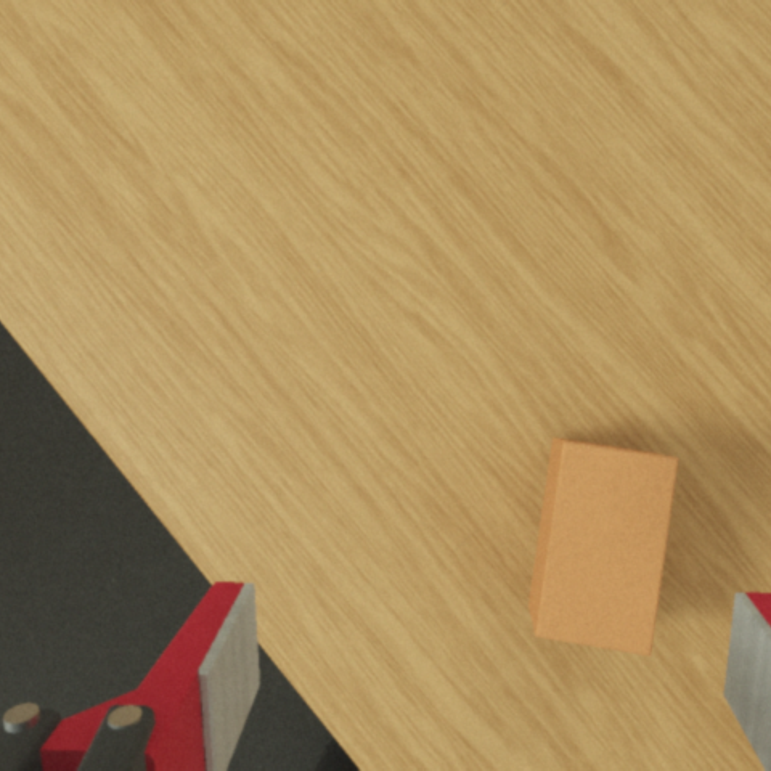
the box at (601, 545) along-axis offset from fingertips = 10.3 cm.
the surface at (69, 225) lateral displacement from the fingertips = 17.3 cm left.
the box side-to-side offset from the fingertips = 4.4 cm right.
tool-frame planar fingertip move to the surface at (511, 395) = 1.7 cm right, 1.0 cm up.
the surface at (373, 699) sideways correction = 3.9 cm left.
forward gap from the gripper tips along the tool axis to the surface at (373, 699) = 13.0 cm.
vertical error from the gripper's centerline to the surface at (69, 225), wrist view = 7.7 cm up.
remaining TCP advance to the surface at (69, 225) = 19.1 cm.
